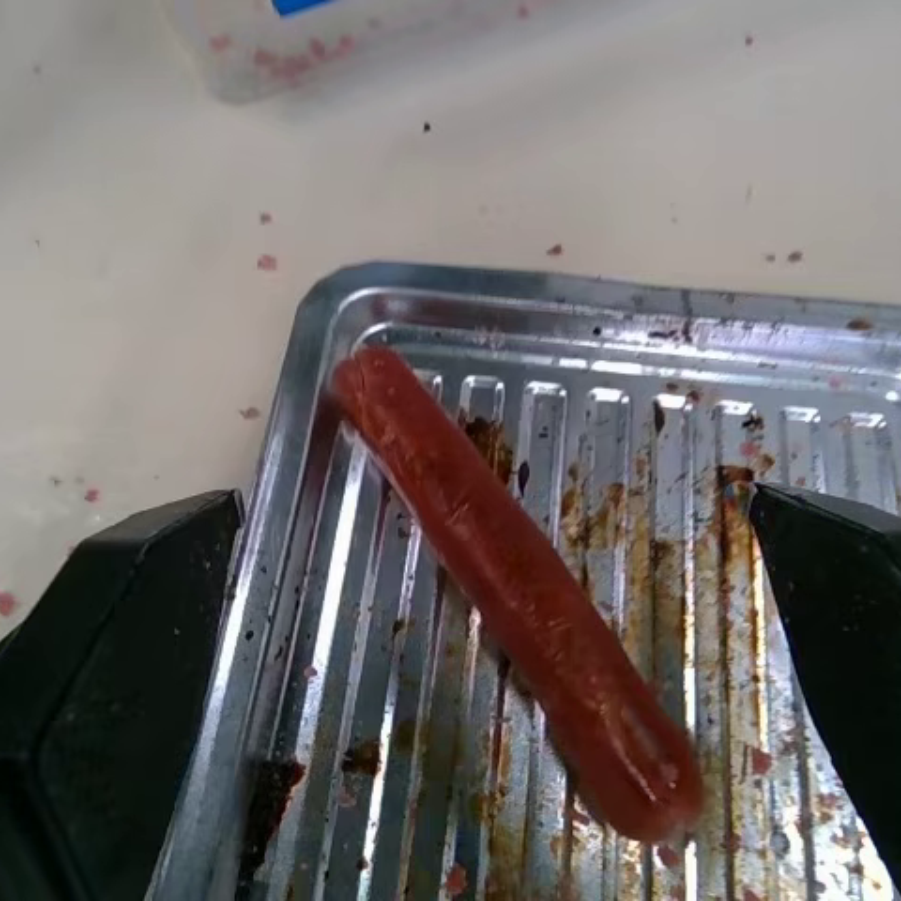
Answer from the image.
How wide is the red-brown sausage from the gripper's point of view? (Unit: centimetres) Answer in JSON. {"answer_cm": 1.7}
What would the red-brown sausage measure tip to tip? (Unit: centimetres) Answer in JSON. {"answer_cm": 10.0}
